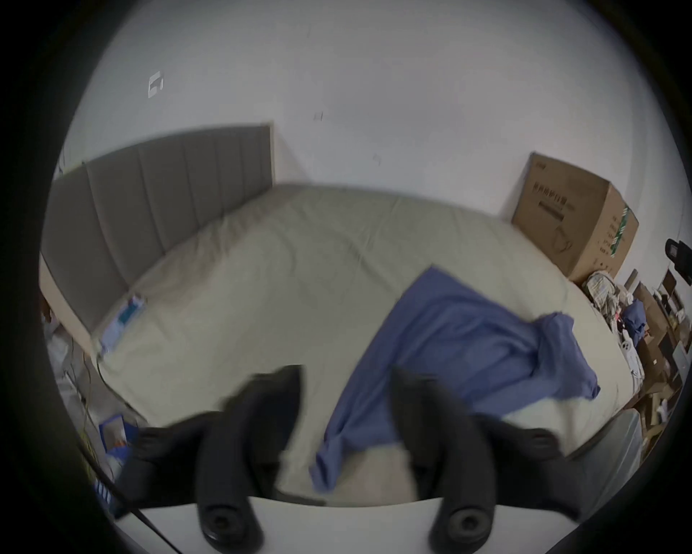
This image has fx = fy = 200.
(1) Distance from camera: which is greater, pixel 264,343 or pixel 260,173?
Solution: pixel 260,173
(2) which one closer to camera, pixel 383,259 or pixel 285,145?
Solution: pixel 383,259
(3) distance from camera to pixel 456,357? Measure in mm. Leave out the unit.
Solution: 275
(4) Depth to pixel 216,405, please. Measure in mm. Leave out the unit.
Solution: 194
